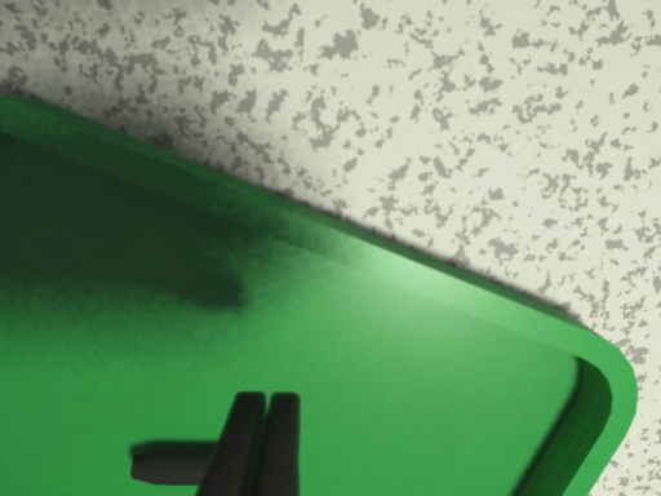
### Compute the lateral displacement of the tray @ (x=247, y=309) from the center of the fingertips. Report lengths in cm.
Just about 1.1cm left.

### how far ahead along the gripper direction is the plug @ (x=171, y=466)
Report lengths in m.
0.028m forward.

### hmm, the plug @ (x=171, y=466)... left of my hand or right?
For the plug @ (x=171, y=466), it's left.

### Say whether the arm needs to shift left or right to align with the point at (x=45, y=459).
I'd say left.

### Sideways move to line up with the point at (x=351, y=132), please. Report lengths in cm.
About 1.9cm right, I think.

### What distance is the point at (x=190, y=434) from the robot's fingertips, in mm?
Approximately 60mm.

